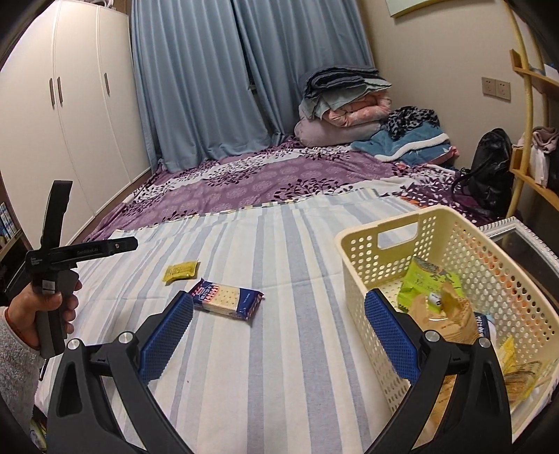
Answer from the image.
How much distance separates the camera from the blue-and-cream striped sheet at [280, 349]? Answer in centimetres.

23.7 cm or so.

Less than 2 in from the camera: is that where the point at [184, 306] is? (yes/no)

no

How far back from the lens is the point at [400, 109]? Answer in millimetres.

Its depth is about 982 mm.

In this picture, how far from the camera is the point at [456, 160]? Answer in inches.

Roughly 32.4 in.

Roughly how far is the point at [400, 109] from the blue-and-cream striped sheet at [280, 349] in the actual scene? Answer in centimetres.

I get 135.0 cm.

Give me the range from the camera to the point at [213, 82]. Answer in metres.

Close to 1.208 m.

